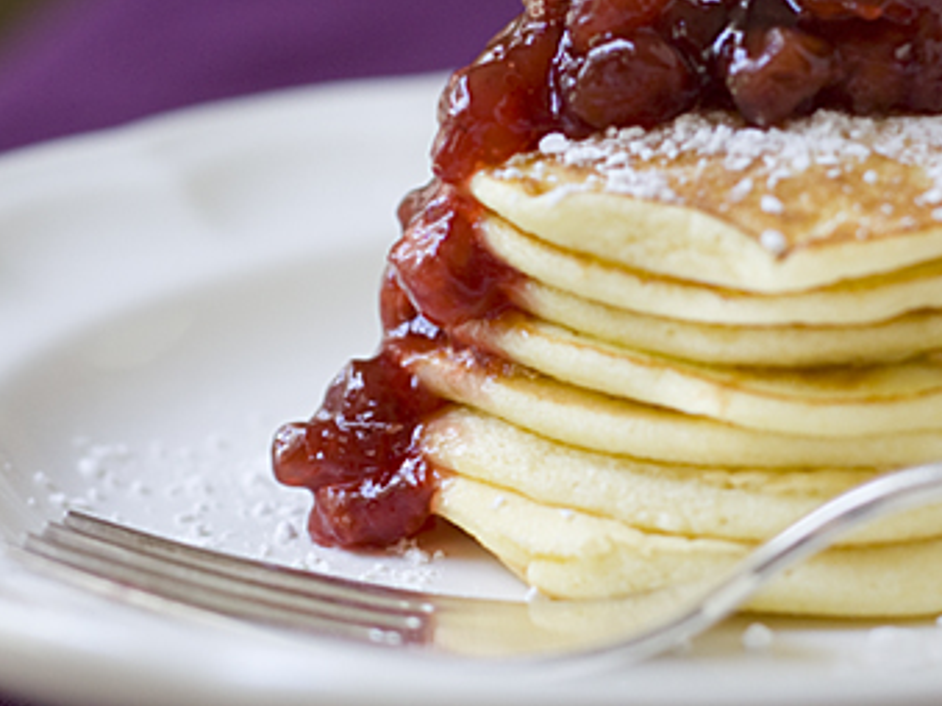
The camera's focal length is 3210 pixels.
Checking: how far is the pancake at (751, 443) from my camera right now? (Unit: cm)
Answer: About 35.5 cm from the camera.
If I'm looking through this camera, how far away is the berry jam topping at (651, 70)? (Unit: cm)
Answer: 37.0 cm, roughly.
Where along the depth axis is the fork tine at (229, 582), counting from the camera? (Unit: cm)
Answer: I'd estimate 34.7 cm.
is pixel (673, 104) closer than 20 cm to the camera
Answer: no
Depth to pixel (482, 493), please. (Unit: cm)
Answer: I'd say 37.6 cm.
